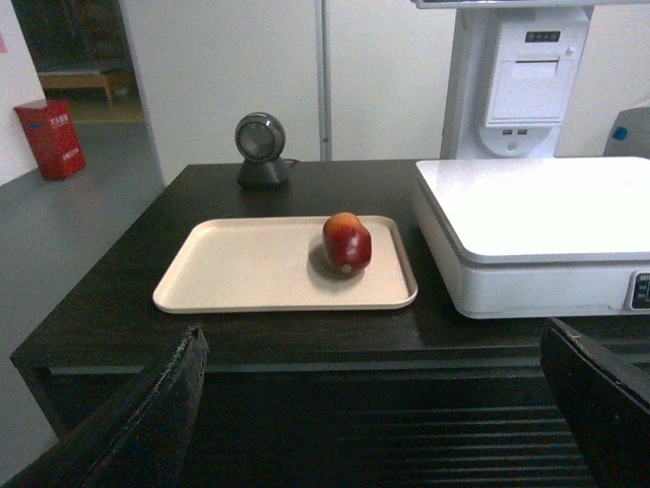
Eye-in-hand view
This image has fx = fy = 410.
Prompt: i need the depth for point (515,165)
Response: 59 cm or so.

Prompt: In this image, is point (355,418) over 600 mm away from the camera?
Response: No

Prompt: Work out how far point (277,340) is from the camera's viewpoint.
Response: Close to 41 cm.

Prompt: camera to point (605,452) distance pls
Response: Roughly 8 cm.

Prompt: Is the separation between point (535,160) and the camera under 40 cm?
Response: No

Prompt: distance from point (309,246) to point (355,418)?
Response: About 24 cm, straight-line.

